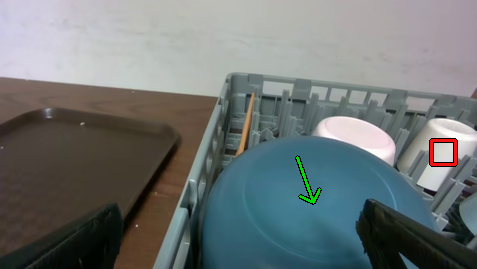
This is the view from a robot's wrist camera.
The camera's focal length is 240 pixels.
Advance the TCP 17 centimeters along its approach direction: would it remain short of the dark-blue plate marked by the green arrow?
No

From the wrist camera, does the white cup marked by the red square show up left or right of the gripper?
right

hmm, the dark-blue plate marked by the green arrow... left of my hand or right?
right

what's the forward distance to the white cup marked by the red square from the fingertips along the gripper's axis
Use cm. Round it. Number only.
20

